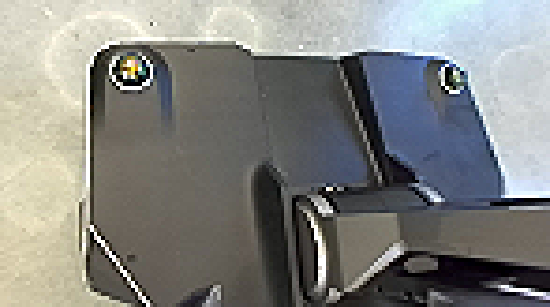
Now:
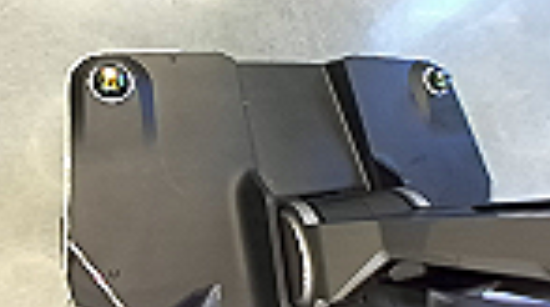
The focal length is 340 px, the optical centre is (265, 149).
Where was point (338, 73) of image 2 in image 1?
[353, 68]
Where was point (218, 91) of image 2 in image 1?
[235, 83]
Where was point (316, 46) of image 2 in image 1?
[331, 42]
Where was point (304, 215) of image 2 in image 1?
[320, 207]
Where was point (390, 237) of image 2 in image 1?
[409, 229]
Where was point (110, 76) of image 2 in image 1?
[129, 65]
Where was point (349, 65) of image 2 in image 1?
[364, 61]
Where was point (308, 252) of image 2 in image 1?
[323, 243]
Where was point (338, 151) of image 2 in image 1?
[353, 148]
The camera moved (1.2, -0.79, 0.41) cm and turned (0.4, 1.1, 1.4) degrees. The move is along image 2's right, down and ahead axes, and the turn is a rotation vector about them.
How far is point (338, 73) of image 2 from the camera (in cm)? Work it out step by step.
In image 1: (353, 68)
Lens distortion: small
Without the rotation = (353, 68) rotated by (-0.4, -1.1, -1.4) degrees = (344, 69)
Shift in x = 344 - 338 = 6 px, too small to triangulate
Depth by eye ≈ 59.2 cm
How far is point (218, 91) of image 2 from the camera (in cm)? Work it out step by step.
In image 1: (235, 83)
Lens distortion: small
Without the rotation = (235, 83) rotated by (-0.4, -1.1, -1.4) degrees = (227, 86)
Shift in x = 227 - 218 = 9 px, too small to triangulate
Depth by eye ≈ 48.3 cm
